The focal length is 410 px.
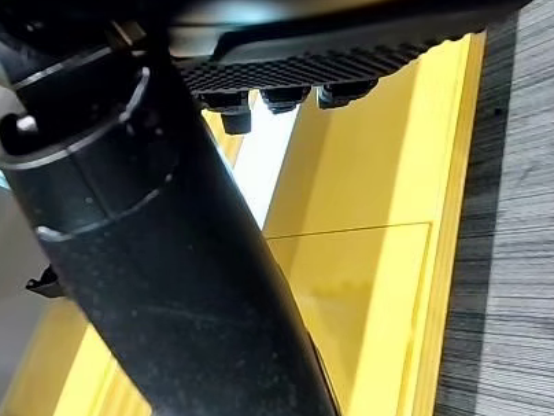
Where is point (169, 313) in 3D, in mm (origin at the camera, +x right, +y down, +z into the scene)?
(-19, 18, 71)

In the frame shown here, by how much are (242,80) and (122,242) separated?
1.64 inches

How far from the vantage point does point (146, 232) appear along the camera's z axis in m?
0.07

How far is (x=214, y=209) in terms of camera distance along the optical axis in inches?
2.82

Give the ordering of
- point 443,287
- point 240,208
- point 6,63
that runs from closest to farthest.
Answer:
point 6,63, point 240,208, point 443,287

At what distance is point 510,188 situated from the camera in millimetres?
757

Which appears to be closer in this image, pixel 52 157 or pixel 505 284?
pixel 52 157

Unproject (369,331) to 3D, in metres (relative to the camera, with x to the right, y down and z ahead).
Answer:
(0.133, 0.179, 0.625)

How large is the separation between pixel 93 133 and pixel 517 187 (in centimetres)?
81.5

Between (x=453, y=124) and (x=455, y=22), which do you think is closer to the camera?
(x=455, y=22)

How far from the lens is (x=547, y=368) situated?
0.61m

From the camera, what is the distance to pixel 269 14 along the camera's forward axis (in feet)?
0.19

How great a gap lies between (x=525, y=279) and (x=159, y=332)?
0.73 metres

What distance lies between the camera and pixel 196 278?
0.07m

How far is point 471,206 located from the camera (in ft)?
2.62

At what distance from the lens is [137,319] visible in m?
0.07

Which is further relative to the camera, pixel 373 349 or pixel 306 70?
pixel 373 349

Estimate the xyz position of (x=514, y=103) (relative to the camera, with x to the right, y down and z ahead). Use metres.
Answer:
(0.438, -0.195, 0.815)

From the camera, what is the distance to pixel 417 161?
695mm

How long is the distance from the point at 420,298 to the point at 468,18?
1.865 feet

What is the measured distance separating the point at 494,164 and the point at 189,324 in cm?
84.0

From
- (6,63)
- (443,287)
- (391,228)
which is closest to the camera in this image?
(6,63)

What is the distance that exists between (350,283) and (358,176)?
0.21 meters
